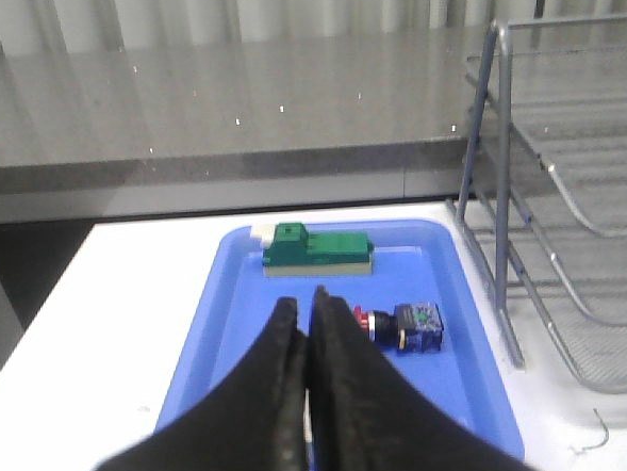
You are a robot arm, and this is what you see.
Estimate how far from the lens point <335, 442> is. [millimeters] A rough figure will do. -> 77 mm
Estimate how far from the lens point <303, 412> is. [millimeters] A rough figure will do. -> 84 mm
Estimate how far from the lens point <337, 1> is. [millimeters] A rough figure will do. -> 1161 mm
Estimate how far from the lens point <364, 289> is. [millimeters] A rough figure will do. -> 552 mm
